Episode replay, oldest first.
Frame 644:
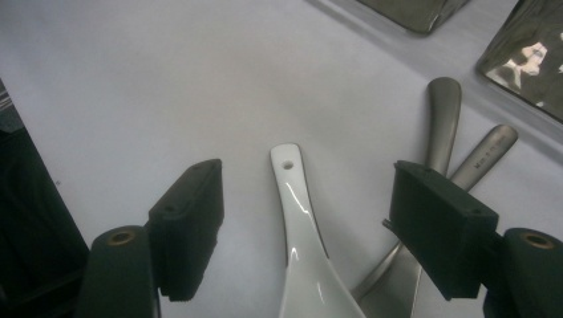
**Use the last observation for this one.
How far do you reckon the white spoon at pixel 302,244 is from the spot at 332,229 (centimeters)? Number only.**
1.8

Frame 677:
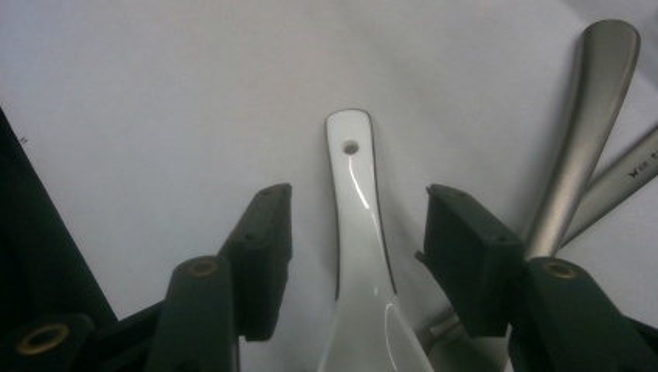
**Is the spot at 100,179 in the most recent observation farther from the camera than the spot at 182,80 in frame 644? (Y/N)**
N

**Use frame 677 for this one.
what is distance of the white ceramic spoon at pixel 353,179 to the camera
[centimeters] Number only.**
12.2

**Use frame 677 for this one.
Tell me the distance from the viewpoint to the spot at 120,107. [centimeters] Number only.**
14.2

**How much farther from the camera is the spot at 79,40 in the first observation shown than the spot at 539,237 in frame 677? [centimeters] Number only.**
11.5

